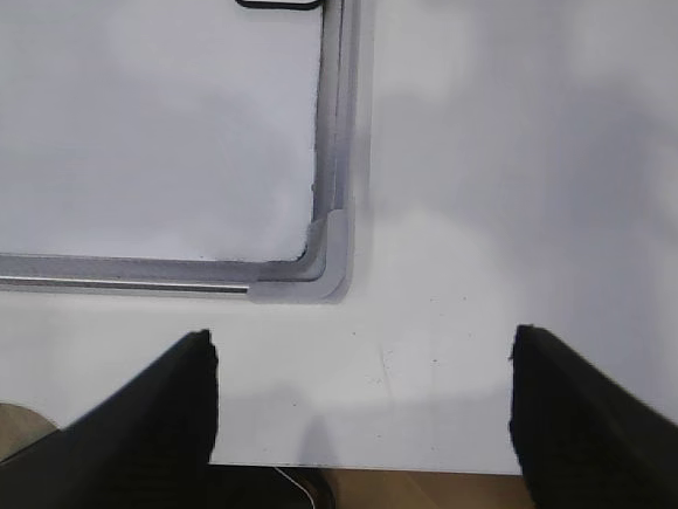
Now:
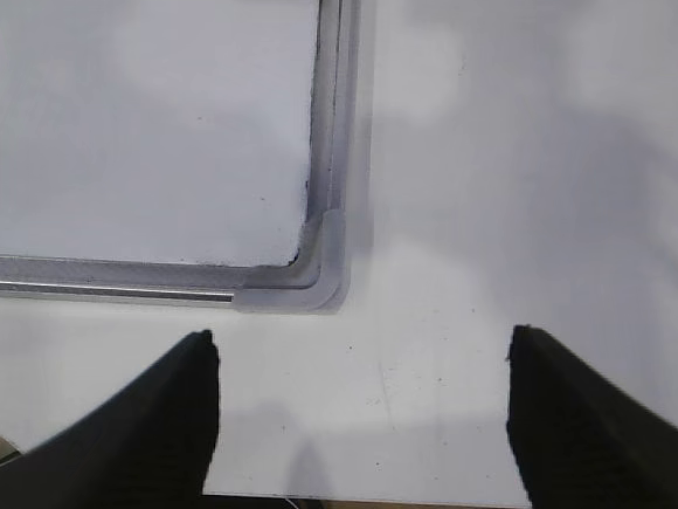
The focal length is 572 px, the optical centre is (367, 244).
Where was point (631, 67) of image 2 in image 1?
[609, 74]
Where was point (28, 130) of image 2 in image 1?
[60, 141]
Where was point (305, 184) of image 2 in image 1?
[311, 187]
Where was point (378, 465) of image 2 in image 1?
[380, 438]
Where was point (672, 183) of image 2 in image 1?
[646, 180]
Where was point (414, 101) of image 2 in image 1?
[409, 109]
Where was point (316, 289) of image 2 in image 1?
[322, 281]
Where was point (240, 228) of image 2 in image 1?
[253, 227]
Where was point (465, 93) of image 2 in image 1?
[456, 100]
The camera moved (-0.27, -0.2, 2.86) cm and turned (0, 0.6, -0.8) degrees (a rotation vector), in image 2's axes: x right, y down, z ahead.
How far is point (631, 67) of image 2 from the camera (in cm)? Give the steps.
Match in image 1: (609, 74)
Lens distortion: small
With the camera's turn undone = (609, 74) rotated by (0, -0.6, 0.8) degrees = (604, 78)
Disparity in x = 604 - 631 = -27 px
Pixels from centre = 604 - 367 = 237 px
Depth = (focal length · move right - pixels from centre · move ahead) / disparity = (572 · (-0.27) - 237 · 2.86) / (-27) = (-154.44 - 677.82) / (-27) = -832.26 / (-27) = 30.8 cm
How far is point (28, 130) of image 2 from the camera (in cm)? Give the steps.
Match in image 1: (60, 141)
Lens distortion: small
With the camera's turn undone = (60, 141) rotated by (0, -0.6, 0.8) degrees = (54, 136)
Disparity in x = 54 - 28 = 26 px
Pixels from centre = 54 - 367 = -313 px
Depth = (focal length · move right - pixels from centre · move ahead) / disparity = (572 · (-0.27) - (-313) · 2.86) / 26 = (-154.44 - (-895.18)) / 26 = 740.74 / 26 = 28.5 cm
